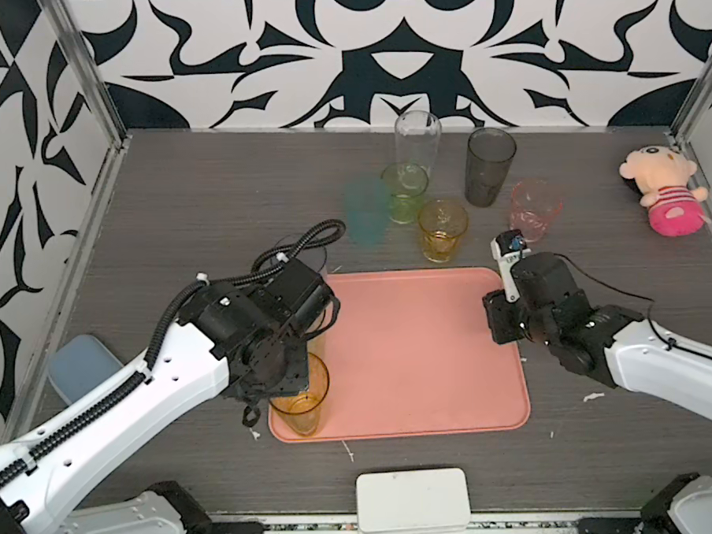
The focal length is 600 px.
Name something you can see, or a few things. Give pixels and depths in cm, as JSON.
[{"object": "pink glass", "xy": [532, 211], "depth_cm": 110.6}, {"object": "dark grey glass", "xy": [487, 161], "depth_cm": 104.8}, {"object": "pink plush doll", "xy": [675, 208], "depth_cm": 103.3}, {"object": "white box", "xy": [399, 502], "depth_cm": 75.2}, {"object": "green small glass", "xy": [405, 184], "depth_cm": 113.1}, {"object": "clear tall glass", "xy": [417, 133], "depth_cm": 110.4}]
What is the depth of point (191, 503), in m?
0.682
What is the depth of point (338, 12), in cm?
107.5
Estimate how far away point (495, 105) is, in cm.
124.2
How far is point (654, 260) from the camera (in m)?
1.066
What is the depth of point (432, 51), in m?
1.146
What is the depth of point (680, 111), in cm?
126.0
